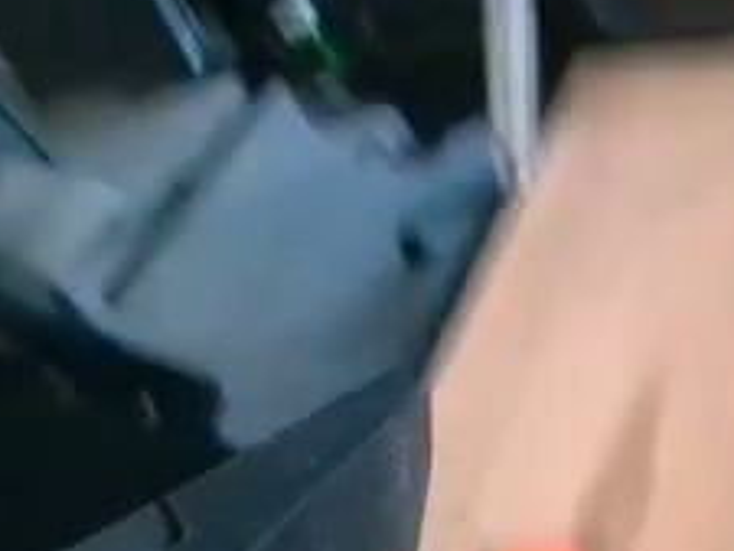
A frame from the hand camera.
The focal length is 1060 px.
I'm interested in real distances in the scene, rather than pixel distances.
The Euclidean distance from the spot at (122, 242) to the spot at (233, 278) measures 35.2 cm.
In this photo, of the spot at (122, 242) and the spot at (722, 353), the more distant one is the spot at (122, 242).
From the viewpoint of this photo, the spot at (305, 4) is 79.9 cm away.
When the spot at (138, 229) and the spot at (614, 73) are compared by camera distance, the farther is the spot at (138, 229).
Of the spot at (725, 317) and the spot at (233, 278), the one with the larger depth is the spot at (233, 278).
The segment joining the spot at (305, 4) and the spot at (722, 353) has a length of 45.7 cm.
